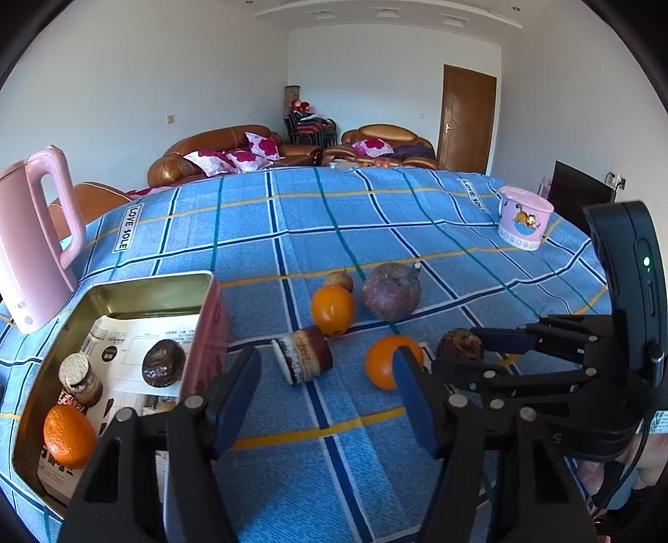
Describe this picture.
Black gripper jaws reach over a table with a blue cloth, holding orange and dark round items, a tray, a pink pitcher and a pink cup, with brown sofas behind.
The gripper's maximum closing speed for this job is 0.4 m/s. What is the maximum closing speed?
The maximum closing speed is 0.4 m/s.
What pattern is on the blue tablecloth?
Plaid, with crossing stripes
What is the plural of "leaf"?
Leaves
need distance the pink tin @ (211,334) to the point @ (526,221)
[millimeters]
438 mm.
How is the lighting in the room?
Bright and fairly even
